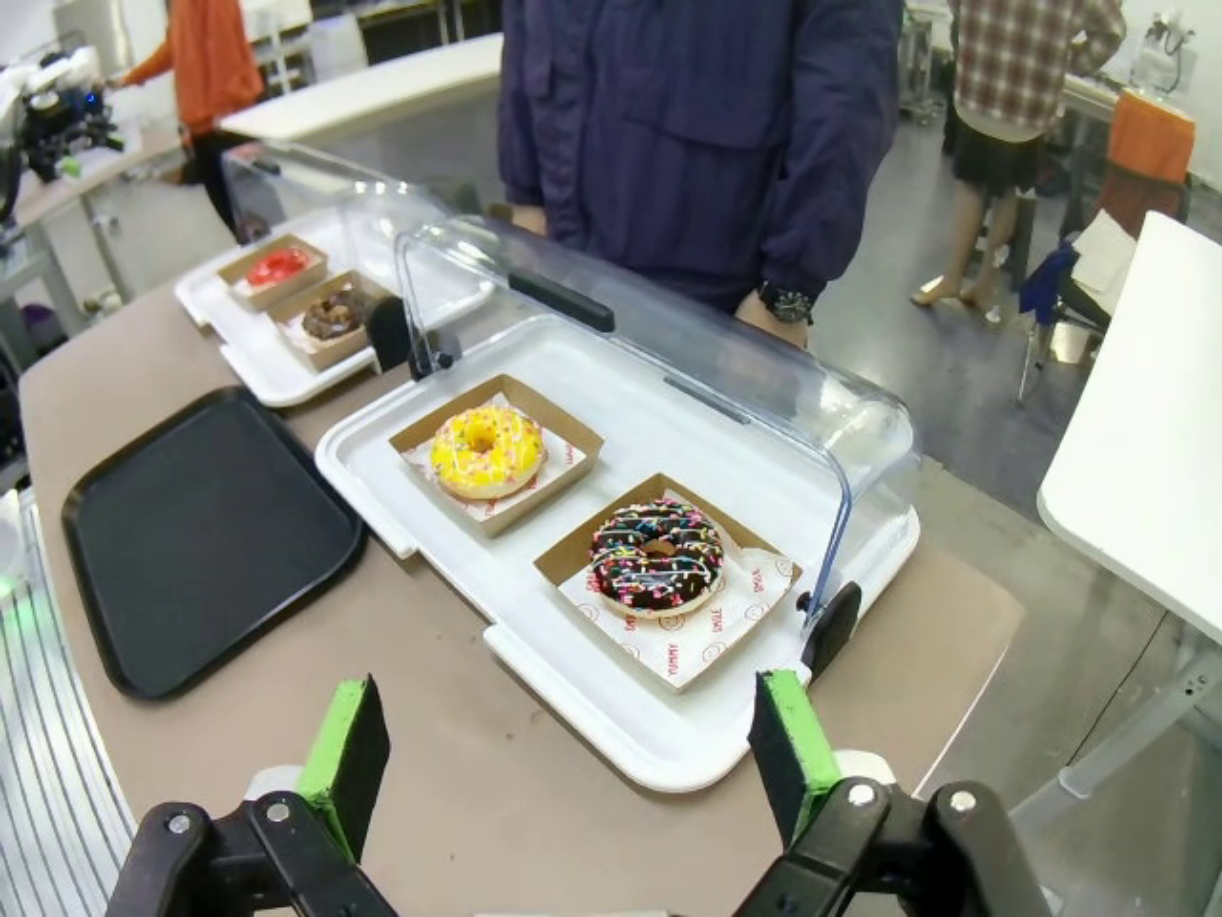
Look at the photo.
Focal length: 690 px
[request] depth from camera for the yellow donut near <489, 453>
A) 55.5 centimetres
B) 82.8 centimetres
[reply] A
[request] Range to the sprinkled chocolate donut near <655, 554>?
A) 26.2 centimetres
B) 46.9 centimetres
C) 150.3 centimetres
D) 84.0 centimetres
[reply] B
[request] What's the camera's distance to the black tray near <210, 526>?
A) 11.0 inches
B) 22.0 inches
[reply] B
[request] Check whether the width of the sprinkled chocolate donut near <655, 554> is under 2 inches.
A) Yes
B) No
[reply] B
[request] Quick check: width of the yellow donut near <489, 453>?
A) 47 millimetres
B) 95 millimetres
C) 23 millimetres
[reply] B
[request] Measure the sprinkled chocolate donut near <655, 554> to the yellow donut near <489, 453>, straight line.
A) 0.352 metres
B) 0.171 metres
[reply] B
